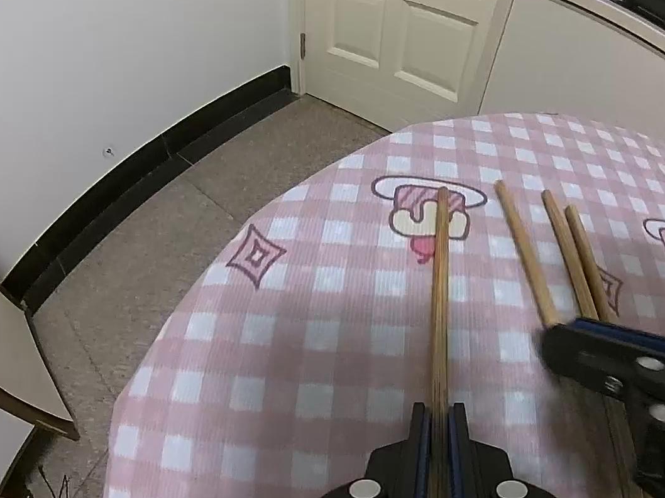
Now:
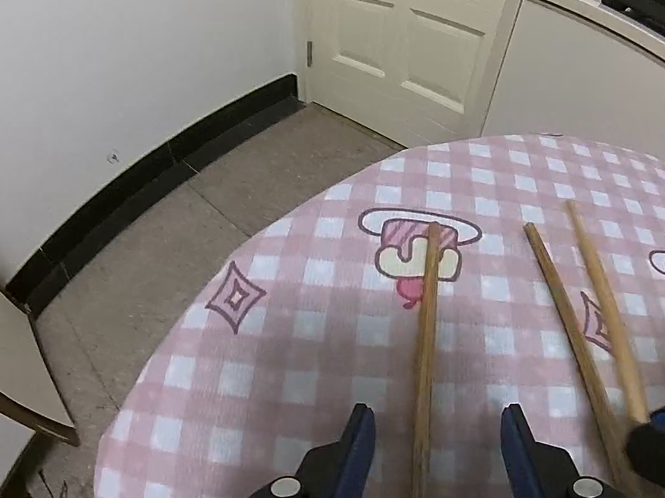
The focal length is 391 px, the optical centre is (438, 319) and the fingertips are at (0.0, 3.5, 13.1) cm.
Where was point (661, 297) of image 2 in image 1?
[656, 260]
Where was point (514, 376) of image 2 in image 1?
[523, 324]
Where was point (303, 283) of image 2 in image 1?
[322, 242]
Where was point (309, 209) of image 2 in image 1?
[324, 176]
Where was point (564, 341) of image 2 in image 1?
[569, 294]
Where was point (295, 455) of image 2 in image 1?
[316, 402]
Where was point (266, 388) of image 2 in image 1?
[287, 340]
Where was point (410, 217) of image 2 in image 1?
[420, 184]
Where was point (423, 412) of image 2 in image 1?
[440, 355]
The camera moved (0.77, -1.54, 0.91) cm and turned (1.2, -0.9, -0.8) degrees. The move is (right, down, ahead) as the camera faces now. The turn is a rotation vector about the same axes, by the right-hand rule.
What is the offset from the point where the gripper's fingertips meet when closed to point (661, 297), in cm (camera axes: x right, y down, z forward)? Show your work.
Match in image 1: (656, 260)
Lens distortion: too large to triangulate
Estimated depth ≈ 17.8 cm
Right of the camera ≈ 11.5 cm
Down from the camera ≈ -1.1 cm
Offset = (right, down, depth) − fingertips = (11.5, -1.1, 17.8) − (0.0, 3.5, 13.1) = (11.5, -4.6, 4.7) cm
Between the fingers? no
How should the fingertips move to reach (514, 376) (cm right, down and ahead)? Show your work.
Match in image 1: (523, 324)
Lens distortion: small
Corrected for the turn = (523, 324) rotated by (-1.2, 0.9, 0.8) degrees = (529, 333)
Shift in y = 333 − 376 = -43 px
Pixels from centre = 333 − 319 = 14 px
Depth = (focal length × move down − pixels from centre × move ahead) ÷ shift = (391 × (-1.54) − 14 × 0.91) ÷ (-43) = (-602.14 − 12.74) ÷ (-43) = -614.88 ÷ (-43) = 14.3 cm
Right of the camera = (x − centre x) × depth ÷ focal length = (514 − 438) × 14.3 ÷ 391 = 2.8 cm
Down from the camera = (y − centre y) × depth ÷ focal length = (376 − 319) × 14.3 ÷ 391 = 2.1 cm
Offset = (right, down, depth) − fingertips = (2.8, 2.1, 14.3) − (0.0, 3.5, 13.1) = (2.8, -1.4, 1.2) cm
Between the fingers? no
